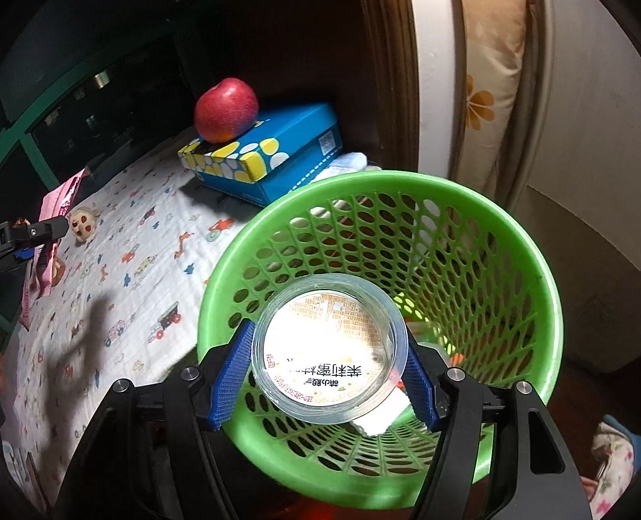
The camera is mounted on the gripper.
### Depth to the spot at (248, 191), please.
0.302 m

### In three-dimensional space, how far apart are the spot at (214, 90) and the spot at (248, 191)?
0.144 m

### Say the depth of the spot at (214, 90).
0.244 m

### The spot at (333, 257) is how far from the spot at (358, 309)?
0.182 m

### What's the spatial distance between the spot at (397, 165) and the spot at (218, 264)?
0.281 m

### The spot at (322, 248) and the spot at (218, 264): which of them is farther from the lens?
the spot at (322, 248)

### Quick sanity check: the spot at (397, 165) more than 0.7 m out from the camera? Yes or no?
no

